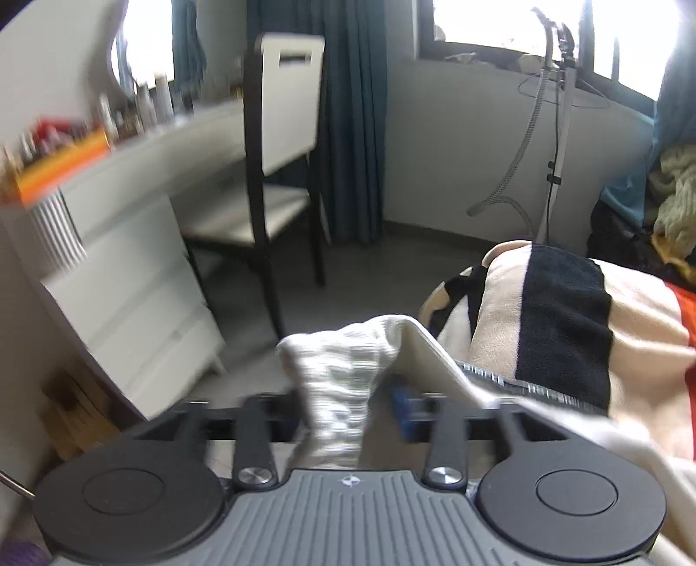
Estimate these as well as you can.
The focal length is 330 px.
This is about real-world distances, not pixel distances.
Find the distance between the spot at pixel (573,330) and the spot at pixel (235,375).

It comes to 42.9 inches.

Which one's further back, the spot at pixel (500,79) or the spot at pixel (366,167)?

The spot at pixel (366,167) is further.

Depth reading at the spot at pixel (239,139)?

35.0 inches, roughly.

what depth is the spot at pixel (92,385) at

Somewhere near 31.3 inches.

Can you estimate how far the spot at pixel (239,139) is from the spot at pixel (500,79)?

That's roughly 43.6 inches.

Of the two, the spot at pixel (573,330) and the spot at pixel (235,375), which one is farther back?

The spot at pixel (235,375) is deeper.

